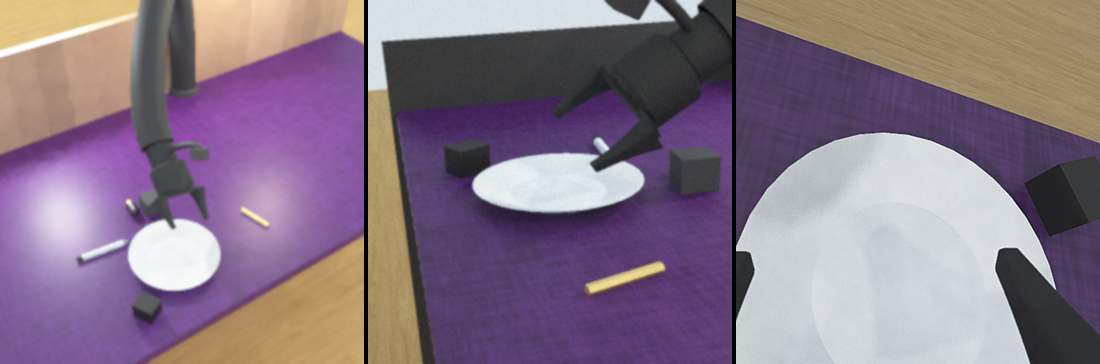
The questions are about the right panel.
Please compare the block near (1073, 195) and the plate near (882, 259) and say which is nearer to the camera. the plate
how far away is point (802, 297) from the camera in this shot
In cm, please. 18.9 cm
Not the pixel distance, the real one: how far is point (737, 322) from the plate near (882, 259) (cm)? 8.7 cm
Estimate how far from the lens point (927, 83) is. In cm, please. 30.1 cm
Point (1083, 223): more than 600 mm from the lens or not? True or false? false
